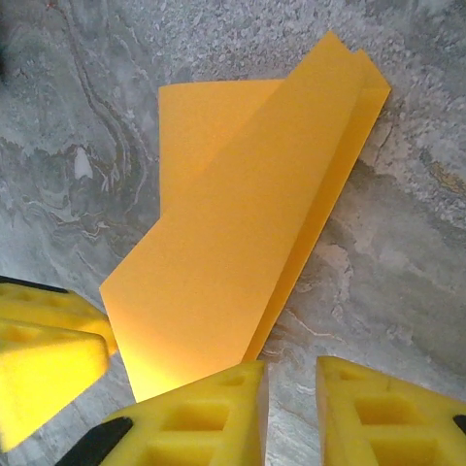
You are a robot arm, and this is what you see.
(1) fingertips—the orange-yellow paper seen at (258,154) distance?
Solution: Approximately 2.2 in.
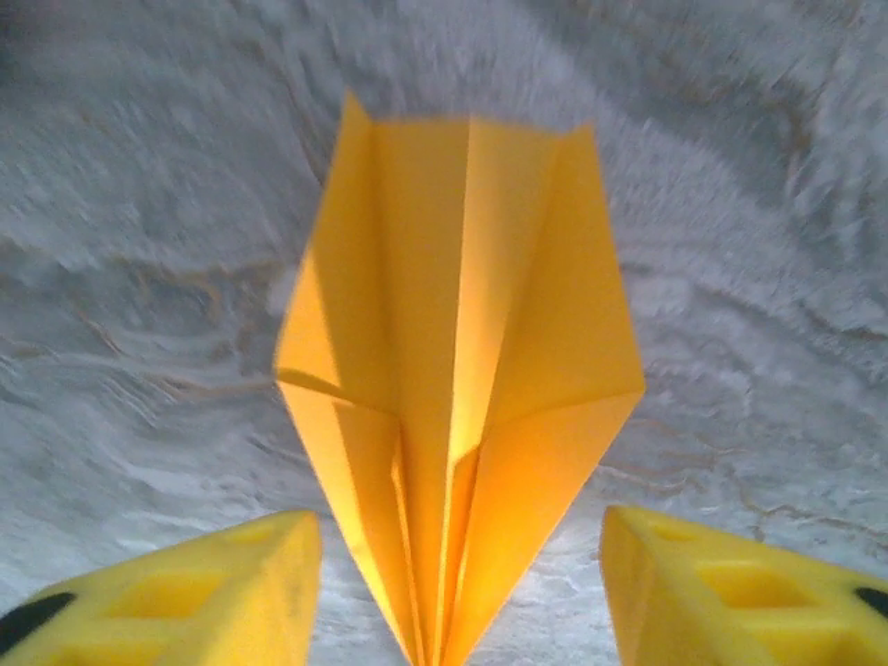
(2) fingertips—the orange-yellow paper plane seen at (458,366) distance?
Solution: Approximately 2.8 in.
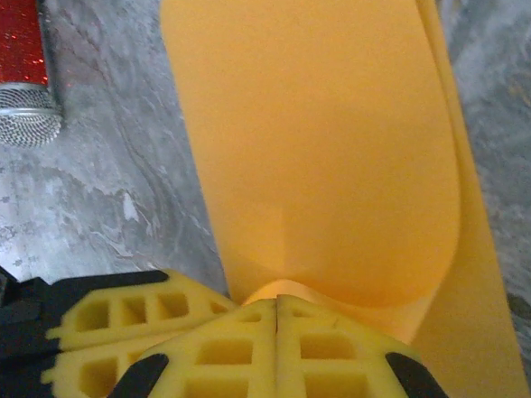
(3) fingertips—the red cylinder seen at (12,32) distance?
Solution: Approximately 11.5 in.
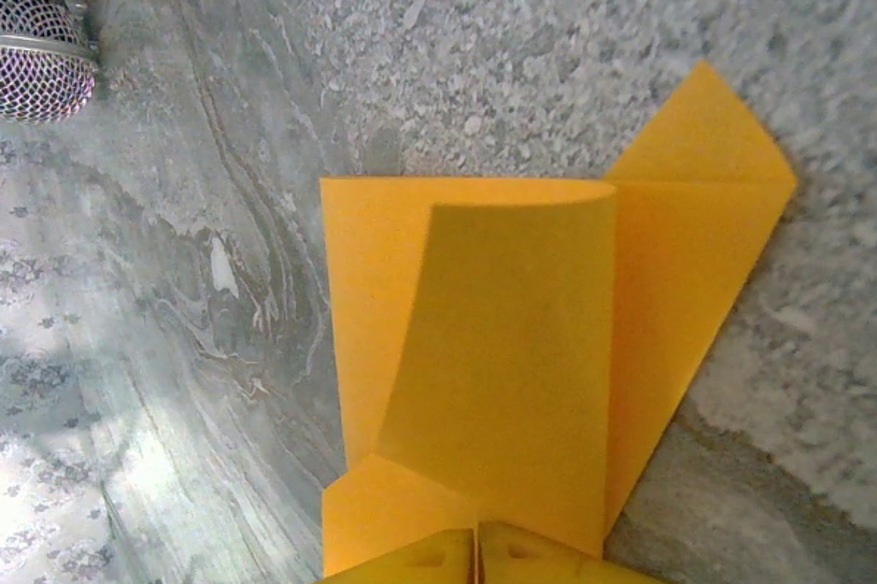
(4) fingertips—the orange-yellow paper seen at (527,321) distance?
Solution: Approximately 1.6 in.
